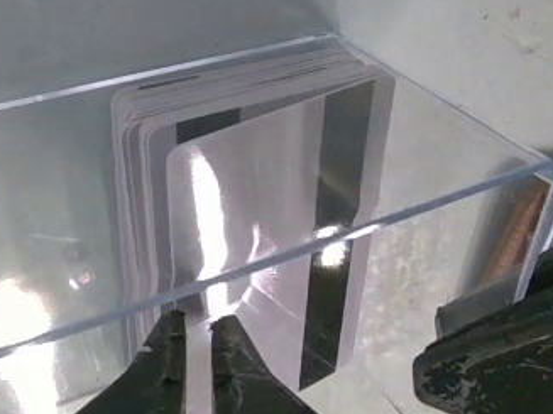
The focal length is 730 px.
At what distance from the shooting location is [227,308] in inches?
6.17

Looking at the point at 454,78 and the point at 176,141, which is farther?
the point at 454,78

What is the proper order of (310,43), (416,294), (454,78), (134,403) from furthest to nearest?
(416,294), (454,78), (310,43), (134,403)

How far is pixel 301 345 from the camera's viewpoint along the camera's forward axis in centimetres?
18.2

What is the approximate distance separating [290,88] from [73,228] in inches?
2.18

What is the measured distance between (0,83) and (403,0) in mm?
91

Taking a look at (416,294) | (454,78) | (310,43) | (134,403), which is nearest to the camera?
(134,403)

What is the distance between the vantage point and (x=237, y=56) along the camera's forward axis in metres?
0.155

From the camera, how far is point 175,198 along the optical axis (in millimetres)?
139

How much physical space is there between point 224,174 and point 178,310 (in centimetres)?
2.9

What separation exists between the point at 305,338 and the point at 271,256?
37 millimetres

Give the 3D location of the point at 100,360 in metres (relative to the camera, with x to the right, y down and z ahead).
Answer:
(-0.045, 0.039, 0.181)

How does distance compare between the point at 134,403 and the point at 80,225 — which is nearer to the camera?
the point at 134,403

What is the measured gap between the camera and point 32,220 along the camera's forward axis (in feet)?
0.491

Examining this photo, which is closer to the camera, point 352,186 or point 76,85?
point 76,85

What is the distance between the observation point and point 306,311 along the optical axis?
0.177 meters

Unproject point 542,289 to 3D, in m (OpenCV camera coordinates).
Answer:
(0.050, 0.016, 0.142)

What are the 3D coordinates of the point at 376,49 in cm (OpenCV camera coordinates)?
(2.2, -3.6, 17.3)

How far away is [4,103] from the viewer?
5.25 inches

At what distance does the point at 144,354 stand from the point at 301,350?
0.072 m

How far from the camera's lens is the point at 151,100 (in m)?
0.144

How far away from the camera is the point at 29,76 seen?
5.25 inches

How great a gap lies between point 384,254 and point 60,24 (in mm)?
119
